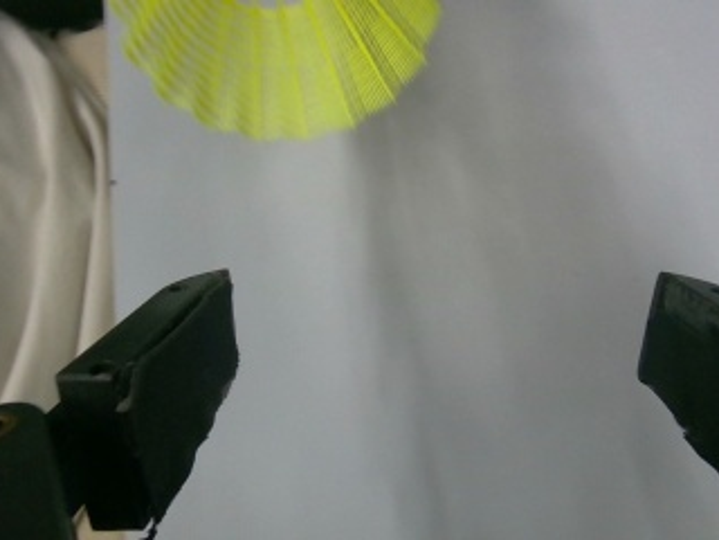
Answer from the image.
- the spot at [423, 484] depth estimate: 18.2 cm
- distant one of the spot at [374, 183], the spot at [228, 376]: the spot at [374, 183]
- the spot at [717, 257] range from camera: 19.1 cm
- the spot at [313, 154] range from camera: 21.9 cm
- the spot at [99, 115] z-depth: 28.7 cm
